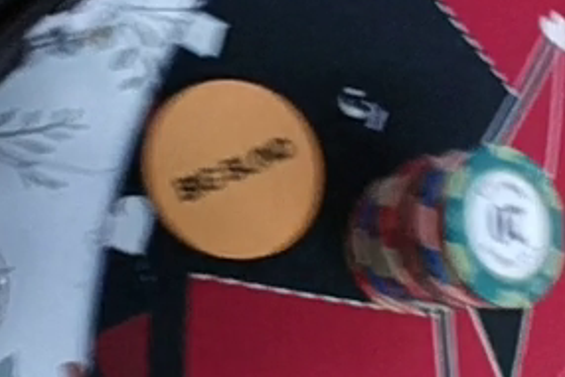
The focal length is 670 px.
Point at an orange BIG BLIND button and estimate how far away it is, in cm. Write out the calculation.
Position in the image: (234, 156)
Edge pixels: (233, 81), (233, 259)
Apparent span = 259 - 81 = 178 px
Actual span: about 4.8 cm
Distance from the camera = focal length * actual span / apparent span = 670 * 4.8 / 178 = 18.1 cm
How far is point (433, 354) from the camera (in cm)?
19.4
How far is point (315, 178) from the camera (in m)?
0.187
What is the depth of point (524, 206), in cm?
15.8
